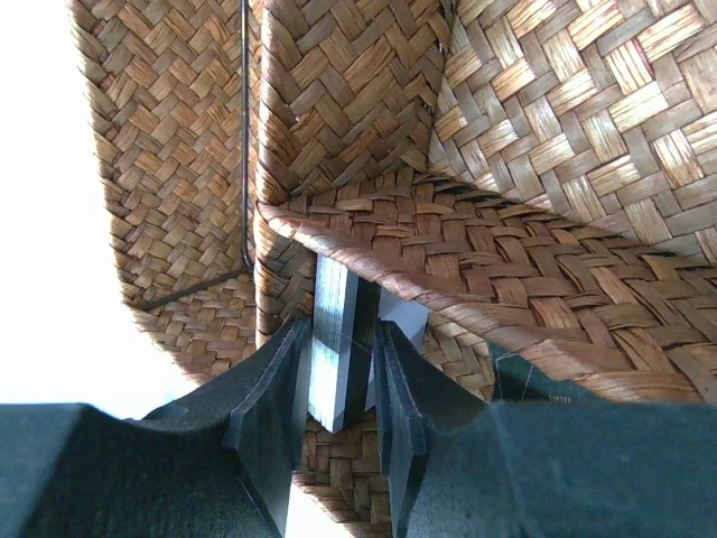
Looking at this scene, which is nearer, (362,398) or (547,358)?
(547,358)

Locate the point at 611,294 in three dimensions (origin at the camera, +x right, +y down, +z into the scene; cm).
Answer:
(5.7, 0.5, 10.0)

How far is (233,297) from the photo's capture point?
0.253 meters

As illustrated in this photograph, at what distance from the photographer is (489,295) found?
0.310ft

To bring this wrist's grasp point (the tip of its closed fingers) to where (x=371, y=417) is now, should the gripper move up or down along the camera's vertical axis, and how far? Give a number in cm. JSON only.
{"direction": "down", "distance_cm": 4.2}

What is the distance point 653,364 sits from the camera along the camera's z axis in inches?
3.14

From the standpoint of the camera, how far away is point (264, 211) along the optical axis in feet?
0.387

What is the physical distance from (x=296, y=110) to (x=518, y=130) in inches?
2.80

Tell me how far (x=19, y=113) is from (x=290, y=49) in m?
0.281

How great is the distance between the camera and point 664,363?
8.0cm

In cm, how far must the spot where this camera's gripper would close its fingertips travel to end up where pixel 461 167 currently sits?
7.1

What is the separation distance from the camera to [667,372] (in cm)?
7.8

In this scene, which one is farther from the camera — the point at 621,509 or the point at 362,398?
the point at 362,398

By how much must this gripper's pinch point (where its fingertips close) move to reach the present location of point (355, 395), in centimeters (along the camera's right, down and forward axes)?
(0.4, 2.9, 2.6)

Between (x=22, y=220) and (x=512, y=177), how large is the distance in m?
0.340

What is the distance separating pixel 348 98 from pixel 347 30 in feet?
0.057

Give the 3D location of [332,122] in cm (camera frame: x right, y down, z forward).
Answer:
(-0.9, -4.3, 12.6)

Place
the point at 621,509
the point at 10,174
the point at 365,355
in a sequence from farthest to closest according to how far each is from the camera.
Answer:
the point at 10,174 → the point at 365,355 → the point at 621,509

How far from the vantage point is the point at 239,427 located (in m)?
0.071

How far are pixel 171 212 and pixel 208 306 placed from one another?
55 mm

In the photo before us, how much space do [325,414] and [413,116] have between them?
11.6cm

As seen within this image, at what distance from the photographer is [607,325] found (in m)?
0.089

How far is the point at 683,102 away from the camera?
110 mm

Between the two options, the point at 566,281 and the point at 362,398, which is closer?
the point at 566,281

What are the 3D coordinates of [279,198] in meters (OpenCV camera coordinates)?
(-0.023, -0.021, 0.120)

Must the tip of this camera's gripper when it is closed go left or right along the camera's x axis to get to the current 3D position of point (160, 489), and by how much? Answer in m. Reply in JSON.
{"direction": "left", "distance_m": 0.017}

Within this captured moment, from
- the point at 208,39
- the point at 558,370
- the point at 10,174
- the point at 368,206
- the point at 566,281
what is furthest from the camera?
the point at 10,174
